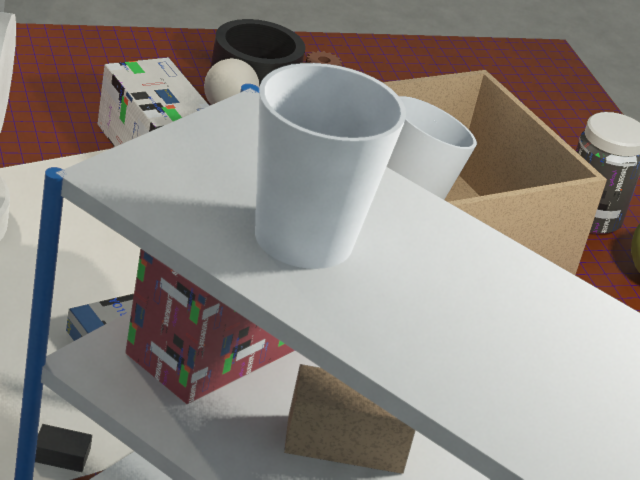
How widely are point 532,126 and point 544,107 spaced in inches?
11.20

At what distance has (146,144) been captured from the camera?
1034 mm

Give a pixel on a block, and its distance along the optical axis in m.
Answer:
[63,447], 1.223 m

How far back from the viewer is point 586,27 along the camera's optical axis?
4027mm

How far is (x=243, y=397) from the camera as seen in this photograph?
1081mm

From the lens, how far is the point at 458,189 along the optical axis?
5.413 ft

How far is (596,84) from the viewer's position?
1.90 metres

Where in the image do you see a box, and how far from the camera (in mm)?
[343, 425], 1027 mm

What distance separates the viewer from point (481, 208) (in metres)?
1.42

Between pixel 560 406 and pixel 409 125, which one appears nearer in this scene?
pixel 560 406

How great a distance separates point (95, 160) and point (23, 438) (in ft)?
0.70

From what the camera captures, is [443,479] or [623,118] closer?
[443,479]

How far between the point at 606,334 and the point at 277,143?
0.735 feet

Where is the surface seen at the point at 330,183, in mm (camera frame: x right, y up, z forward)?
(6, 31, 912)

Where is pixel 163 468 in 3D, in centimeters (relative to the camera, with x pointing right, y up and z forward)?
(-9.8, -14.3, 102.6)

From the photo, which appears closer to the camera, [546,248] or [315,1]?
[546,248]

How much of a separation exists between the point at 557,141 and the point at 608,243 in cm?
15.1

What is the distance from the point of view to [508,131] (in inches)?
62.58

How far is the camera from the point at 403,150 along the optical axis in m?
1.47
